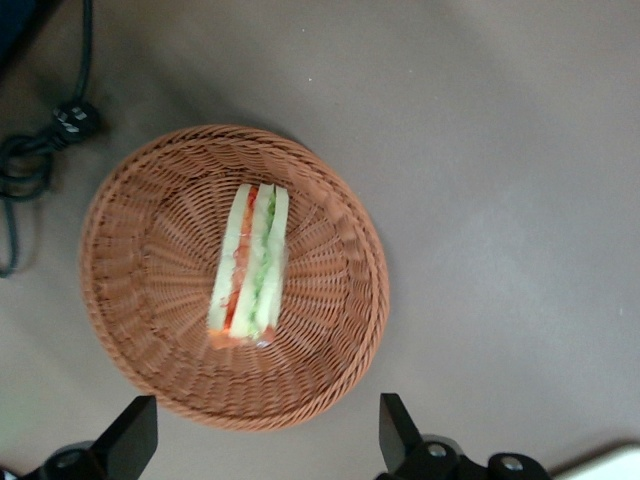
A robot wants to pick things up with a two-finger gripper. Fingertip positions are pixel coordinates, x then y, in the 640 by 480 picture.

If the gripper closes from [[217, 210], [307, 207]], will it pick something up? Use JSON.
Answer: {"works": false, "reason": "slips"}

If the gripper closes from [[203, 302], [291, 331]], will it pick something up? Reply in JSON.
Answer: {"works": true}

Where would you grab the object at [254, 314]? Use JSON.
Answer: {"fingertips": [[194, 301], [299, 301]]}

